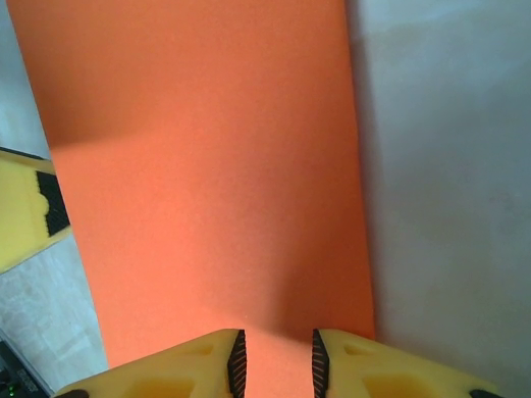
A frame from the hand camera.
Prompt: Is the separation between the orange-red paper seen at (x=190, y=77) and the tool tip below 10 centimeters?
Response: Yes.

